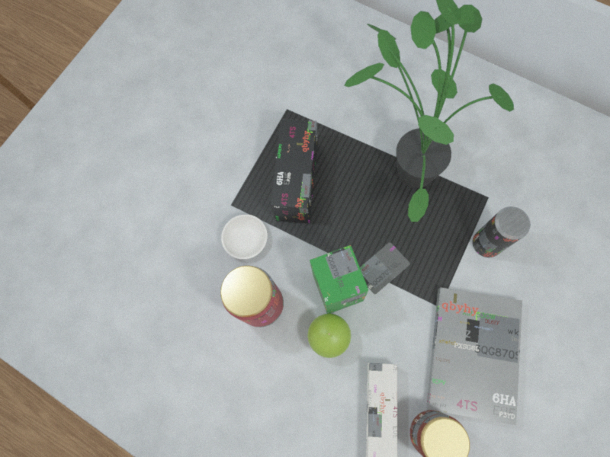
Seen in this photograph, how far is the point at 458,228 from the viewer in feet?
2.86

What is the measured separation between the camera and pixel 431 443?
682mm

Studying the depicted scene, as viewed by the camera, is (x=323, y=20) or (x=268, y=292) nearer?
(x=268, y=292)

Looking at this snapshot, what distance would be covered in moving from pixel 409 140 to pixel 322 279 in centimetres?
29.6

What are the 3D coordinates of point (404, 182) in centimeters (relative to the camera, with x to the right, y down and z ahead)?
(18.3, -8.5, 88.8)

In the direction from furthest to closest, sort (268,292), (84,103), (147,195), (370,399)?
(84,103)
(147,195)
(370,399)
(268,292)

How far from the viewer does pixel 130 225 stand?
2.983ft

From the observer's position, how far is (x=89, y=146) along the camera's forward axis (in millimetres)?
961

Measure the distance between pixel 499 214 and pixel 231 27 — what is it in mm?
672

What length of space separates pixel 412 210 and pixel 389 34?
268mm

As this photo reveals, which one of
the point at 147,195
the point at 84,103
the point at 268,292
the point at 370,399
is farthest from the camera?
the point at 84,103

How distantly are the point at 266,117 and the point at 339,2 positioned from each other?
12.11 inches

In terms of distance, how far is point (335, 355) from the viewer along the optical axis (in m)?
0.78

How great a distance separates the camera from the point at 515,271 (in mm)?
845

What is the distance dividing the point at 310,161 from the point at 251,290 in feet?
0.83

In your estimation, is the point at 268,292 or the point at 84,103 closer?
the point at 268,292

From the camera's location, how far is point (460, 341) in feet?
2.62

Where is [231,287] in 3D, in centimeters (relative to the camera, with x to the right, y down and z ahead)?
(-10.8, 8.7, 70.9)

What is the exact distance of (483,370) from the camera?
0.78 m

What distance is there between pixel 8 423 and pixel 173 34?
151.9 centimetres

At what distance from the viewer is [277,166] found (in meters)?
0.83

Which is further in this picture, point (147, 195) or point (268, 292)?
point (147, 195)

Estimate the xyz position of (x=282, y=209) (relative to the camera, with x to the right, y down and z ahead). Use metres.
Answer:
(-0.038, -0.033, 0.821)
